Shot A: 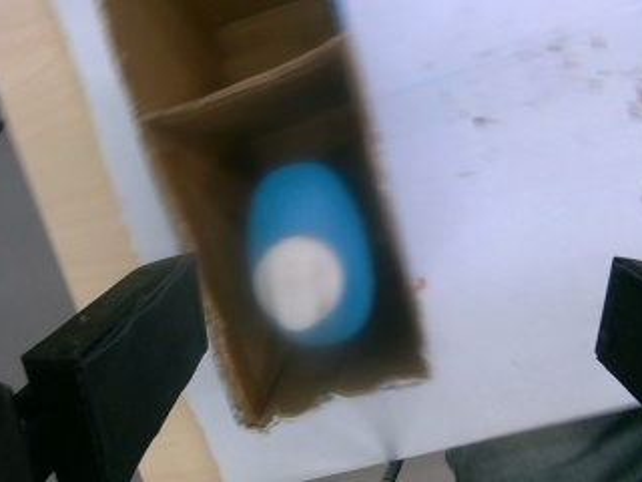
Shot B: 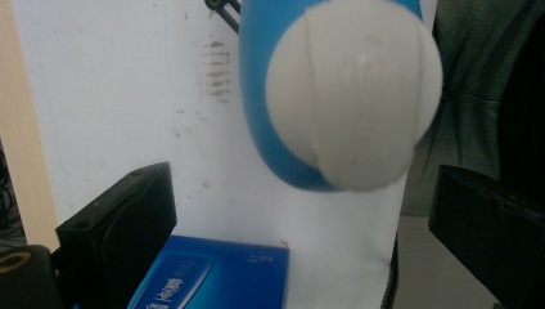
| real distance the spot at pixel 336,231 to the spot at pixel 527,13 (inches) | 14.2 |
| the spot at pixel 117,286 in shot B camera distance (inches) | 2.6 |
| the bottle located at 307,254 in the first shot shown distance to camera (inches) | 7.0 |
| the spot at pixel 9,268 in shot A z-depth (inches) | 46.3 |
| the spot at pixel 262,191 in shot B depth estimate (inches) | 14.7 |
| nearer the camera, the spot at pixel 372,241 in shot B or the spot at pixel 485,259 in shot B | spot at pixel 485,259 in shot B |
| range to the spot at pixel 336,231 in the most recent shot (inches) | 14.8 |
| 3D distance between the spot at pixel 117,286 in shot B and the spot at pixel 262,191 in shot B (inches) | 12.2 |
